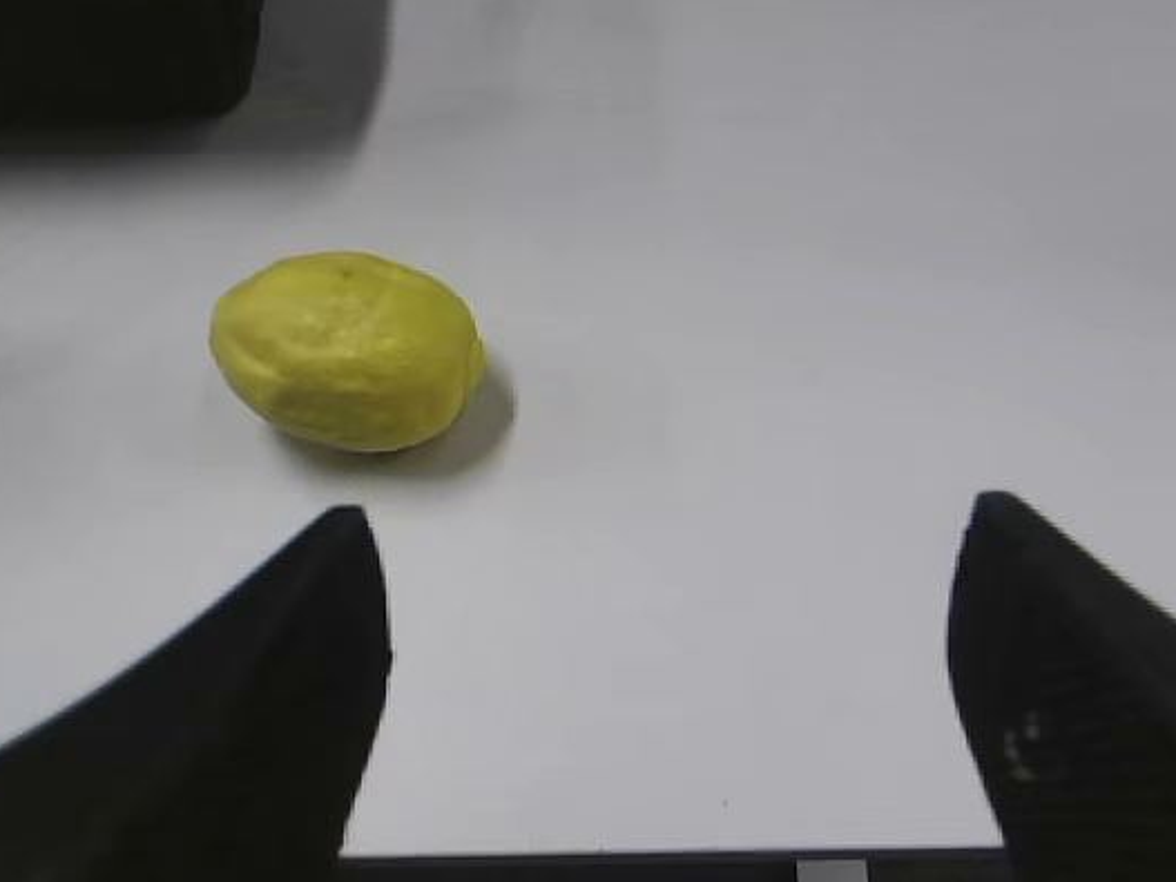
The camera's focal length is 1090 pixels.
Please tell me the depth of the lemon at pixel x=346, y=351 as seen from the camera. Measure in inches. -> ~13.3 in
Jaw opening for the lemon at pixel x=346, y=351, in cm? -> ~8.4 cm
